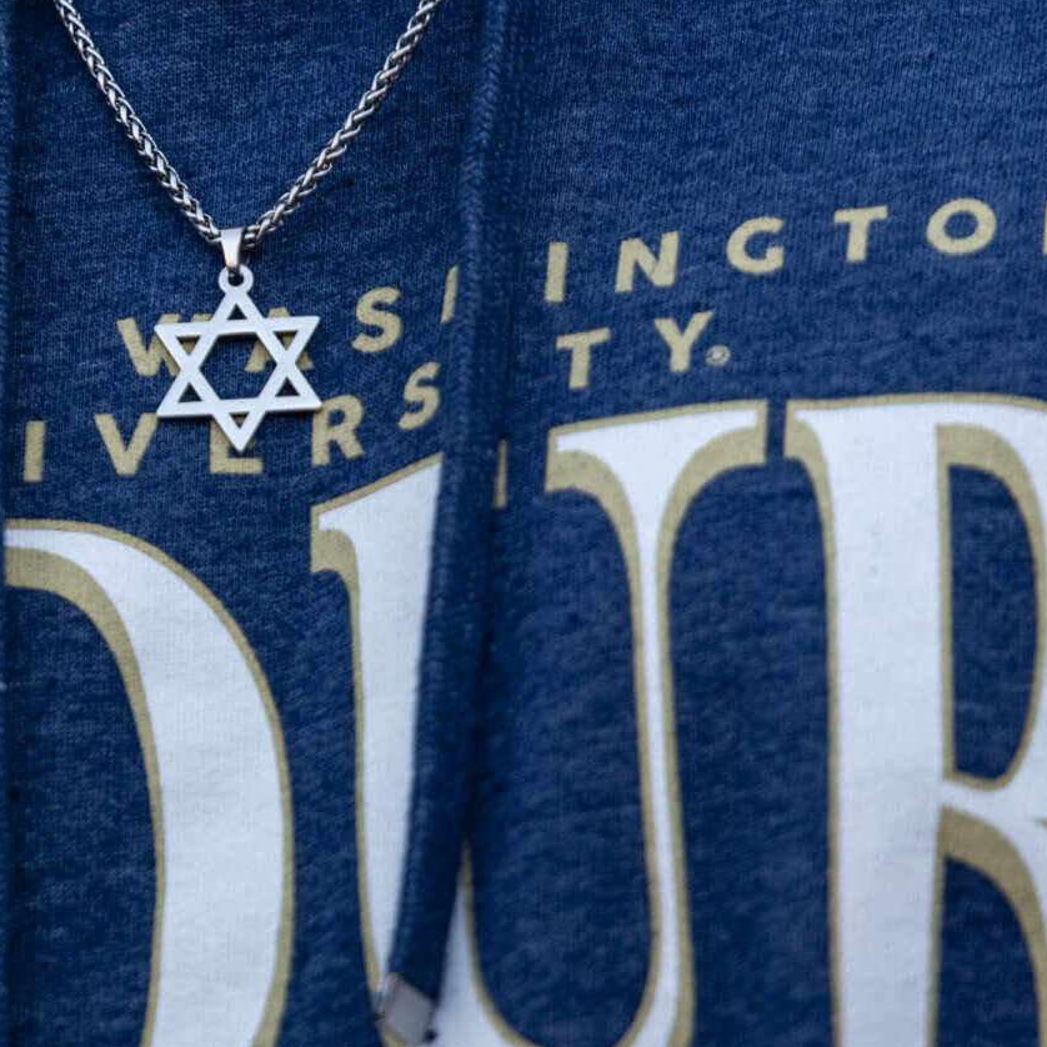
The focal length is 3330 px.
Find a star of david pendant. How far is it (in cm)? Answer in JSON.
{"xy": [238, 327], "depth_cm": 59.3}
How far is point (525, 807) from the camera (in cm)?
54.6
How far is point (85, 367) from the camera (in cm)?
60.2
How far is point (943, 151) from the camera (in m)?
0.575
